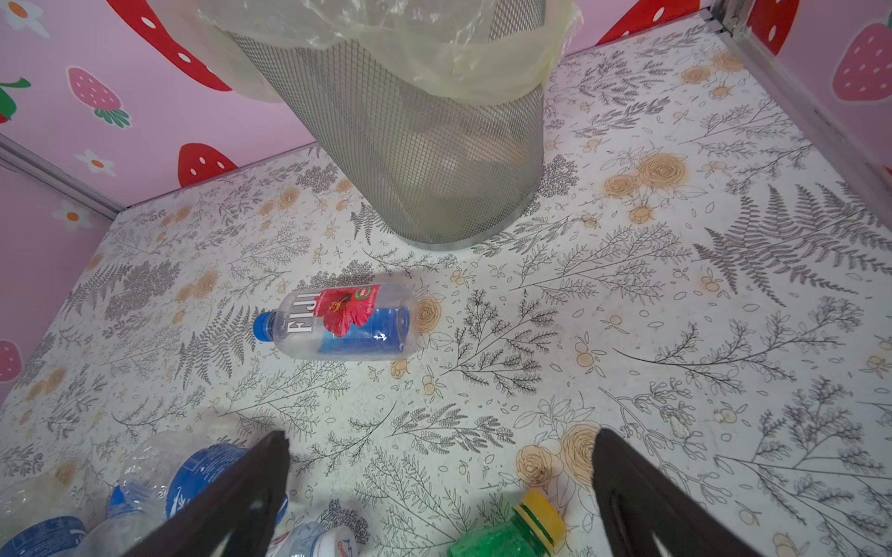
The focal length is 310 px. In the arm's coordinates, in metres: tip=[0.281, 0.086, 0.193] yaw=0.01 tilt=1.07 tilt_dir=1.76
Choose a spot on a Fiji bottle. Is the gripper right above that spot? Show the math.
Fiji bottle: at (351, 321)
Where the gripper would land: (514, 476)
Gap right in the image ≈ -0.122 m
Gap up in the image ≈ 0.107 m
Image right, in the arm's axes = (cos(yaw), sin(yaw)) = (cos(0.01), sin(0.01)) = (1.000, 0.010)
Image up, in the arm's axes = (-sin(yaw), cos(yaw)) = (-0.010, 1.000)
Move = gap right × image right + gap up × image up = -0.122 × (1.000, 0.010) + 0.107 × (-0.010, 1.000) = (-0.123, 0.106) m
New position = tip + move = (0.281, 0.086) + (-0.123, 0.106) = (0.158, 0.192) m
Length of the move = √((-0.123)² + 0.106²) = 0.162 m
Lined up (within 0.02 m)? 0.162 ≥ 0.02, so no
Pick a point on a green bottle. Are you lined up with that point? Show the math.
Green bottle: at (531, 534)
Where the gripper would land: (514, 476)
Gap right in the image ≈ 0.010 m
Gap up in the image ≈ -0.031 m
Image right, in the arm's axes = (cos(yaw), sin(yaw)) = (cos(0.01), sin(0.01)) = (1.000, 0.010)
Image up, in the arm's axes = (-sin(yaw), cos(yaw)) = (-0.010, 1.000)
Move = gap right × image right + gap up × image up = 0.010 × (1.000, 0.010) + (-0.031) × (-0.010, 1.000) = (0.010, -0.031) m
New position = tip + move = (0.281, 0.086) + (0.010, -0.031) = (0.291, 0.055) m
Length of the move = √(0.010² + (-0.031)²) = 0.033 m
Lined up (within 0.02 m)? 0.033 ≥ 0.02, so no
